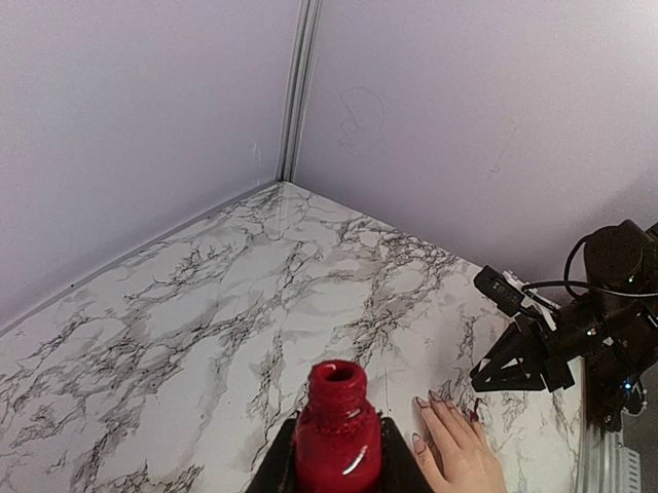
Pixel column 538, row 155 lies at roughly 55 cm from the camera.
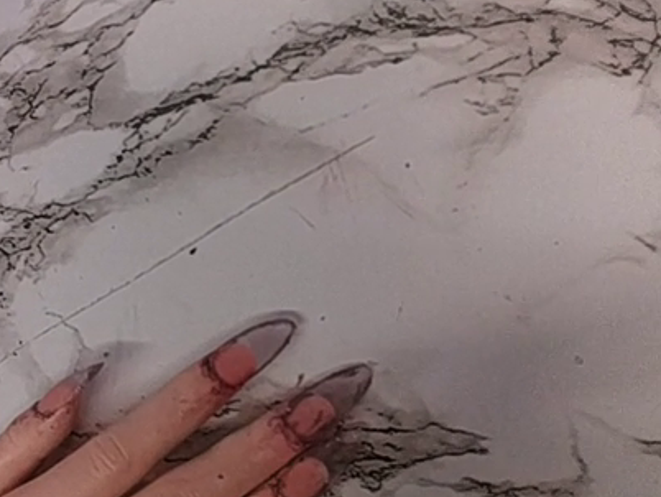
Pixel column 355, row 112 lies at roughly 16 cm from the camera.
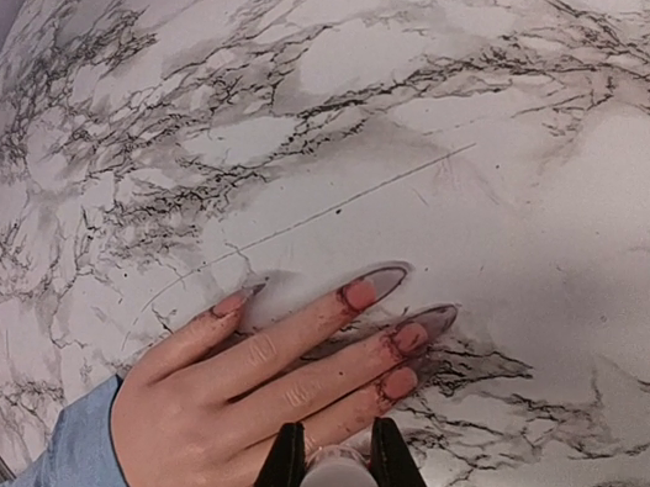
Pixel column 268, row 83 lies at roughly 21 cm from the camera.
